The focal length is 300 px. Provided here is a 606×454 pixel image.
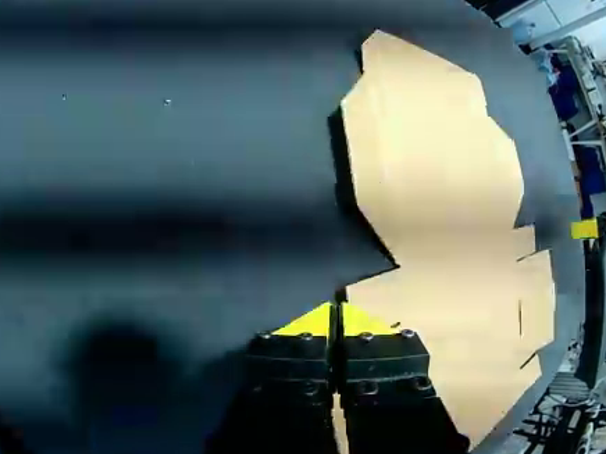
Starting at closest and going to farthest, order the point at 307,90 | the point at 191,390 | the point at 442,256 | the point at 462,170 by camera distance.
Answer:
the point at 191,390, the point at 307,90, the point at 442,256, the point at 462,170

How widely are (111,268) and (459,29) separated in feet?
1.448

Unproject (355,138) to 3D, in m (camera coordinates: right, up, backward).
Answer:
(0.030, 0.052, -0.164)

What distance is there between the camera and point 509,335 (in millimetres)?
240

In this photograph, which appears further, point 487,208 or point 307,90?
point 487,208

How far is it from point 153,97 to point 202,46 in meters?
0.043

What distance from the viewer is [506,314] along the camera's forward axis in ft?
0.785

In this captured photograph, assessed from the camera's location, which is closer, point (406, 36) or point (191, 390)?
point (191, 390)

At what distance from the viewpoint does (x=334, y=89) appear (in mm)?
175

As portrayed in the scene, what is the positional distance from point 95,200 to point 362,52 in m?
0.202

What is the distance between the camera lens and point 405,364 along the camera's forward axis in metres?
0.074

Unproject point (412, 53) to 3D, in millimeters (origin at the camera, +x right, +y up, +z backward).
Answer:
(90, 147, -205)

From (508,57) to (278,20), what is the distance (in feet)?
1.525

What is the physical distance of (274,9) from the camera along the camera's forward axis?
0.528 ft

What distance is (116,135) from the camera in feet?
0.379

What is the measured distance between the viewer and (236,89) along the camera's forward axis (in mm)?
146

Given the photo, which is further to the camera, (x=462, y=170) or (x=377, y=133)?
(x=462, y=170)

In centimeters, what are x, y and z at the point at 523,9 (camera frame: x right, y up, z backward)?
(258.8, 259.1, -201.4)

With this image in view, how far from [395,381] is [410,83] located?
0.215 m

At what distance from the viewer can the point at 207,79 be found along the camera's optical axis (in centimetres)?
13.8

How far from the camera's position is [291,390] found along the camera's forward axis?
0.222ft

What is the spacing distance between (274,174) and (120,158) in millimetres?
80

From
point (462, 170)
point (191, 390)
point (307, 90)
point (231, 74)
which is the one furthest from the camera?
point (462, 170)
